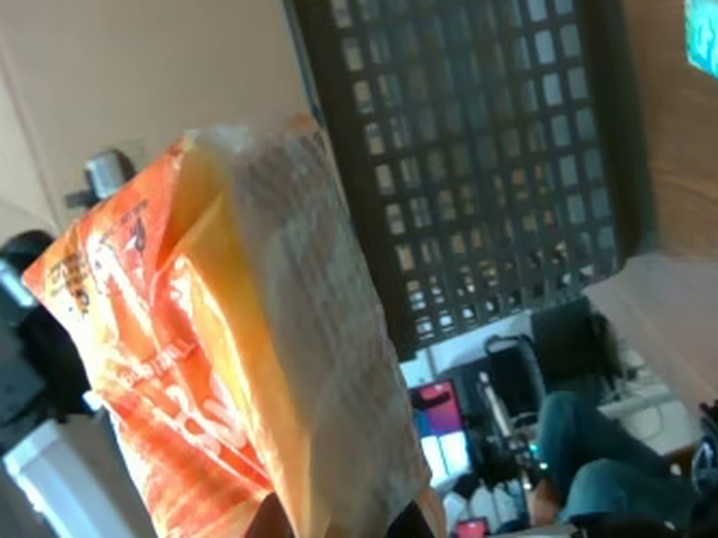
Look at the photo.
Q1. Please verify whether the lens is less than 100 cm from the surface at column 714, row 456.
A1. Yes

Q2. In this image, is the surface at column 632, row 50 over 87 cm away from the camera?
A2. No

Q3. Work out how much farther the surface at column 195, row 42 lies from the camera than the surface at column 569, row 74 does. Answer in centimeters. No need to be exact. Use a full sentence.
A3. The surface at column 195, row 42 is farther from the camera than the surface at column 569, row 74 by 24 cm.

